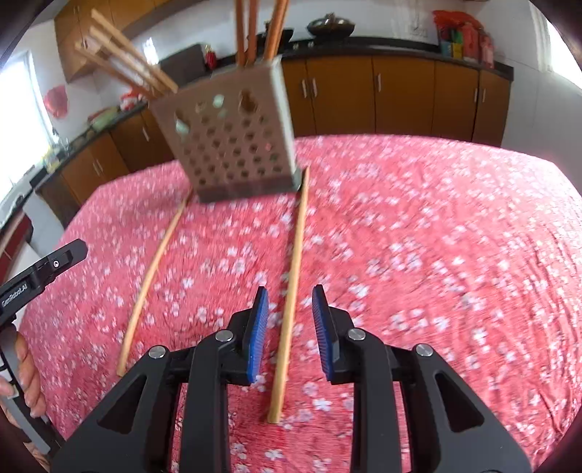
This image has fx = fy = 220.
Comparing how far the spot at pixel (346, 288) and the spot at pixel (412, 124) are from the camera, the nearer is the spot at pixel (346, 288).
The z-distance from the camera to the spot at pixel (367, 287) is 158 millimetres.
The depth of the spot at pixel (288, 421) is 103 millimetres.
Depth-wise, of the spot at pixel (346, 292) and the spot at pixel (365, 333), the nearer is the spot at pixel (365, 333).
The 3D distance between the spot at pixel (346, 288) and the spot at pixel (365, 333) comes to 86 millimetres.
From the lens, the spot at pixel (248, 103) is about 174 millimetres away.
